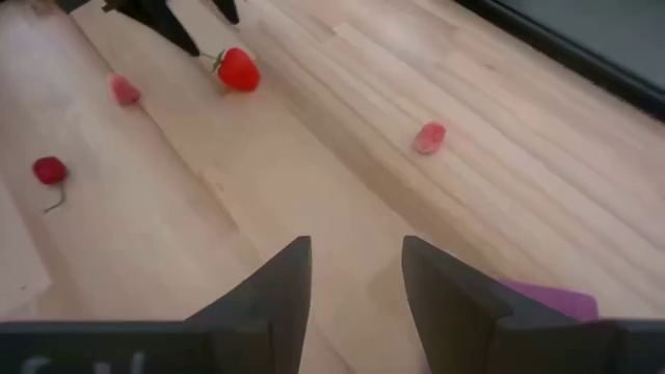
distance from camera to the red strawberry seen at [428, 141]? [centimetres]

~32 centimetres.

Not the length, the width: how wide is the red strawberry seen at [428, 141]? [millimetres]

~25 millimetres.

